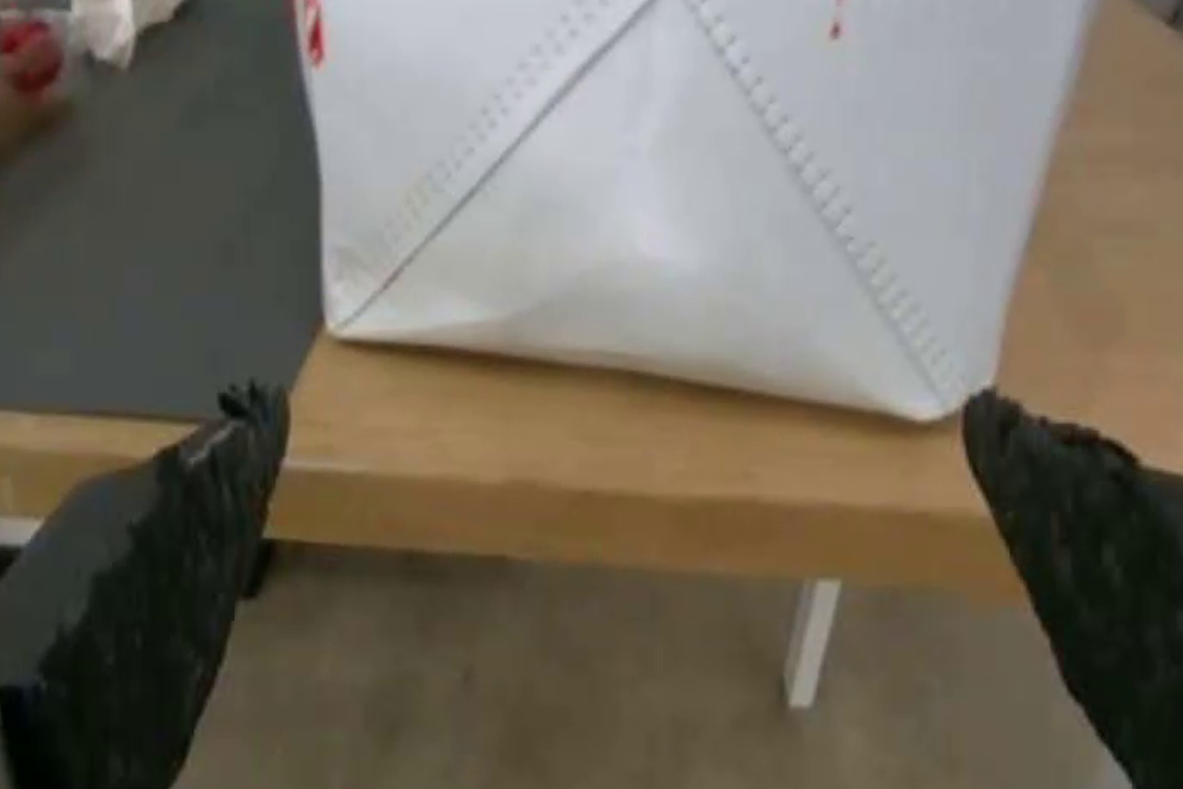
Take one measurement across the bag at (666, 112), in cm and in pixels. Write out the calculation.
Actual size ≈ 20.2 cm
Opposite edges: (313, 112), (1061, 112)
Apparent size = 1061 − 313 = 748 px
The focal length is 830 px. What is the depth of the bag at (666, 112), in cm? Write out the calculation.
Distance = focal length × actual size / apparent size = 830 × 20.2 / 748 = 22.4 cm
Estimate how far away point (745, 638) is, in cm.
122.1
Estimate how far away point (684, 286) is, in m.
0.230
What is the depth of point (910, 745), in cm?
110.8
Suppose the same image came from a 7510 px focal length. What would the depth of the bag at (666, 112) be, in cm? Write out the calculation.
Distance = focal length × actual size / apparent size = 7510 × 20.2 / 748 = 202.8 cm
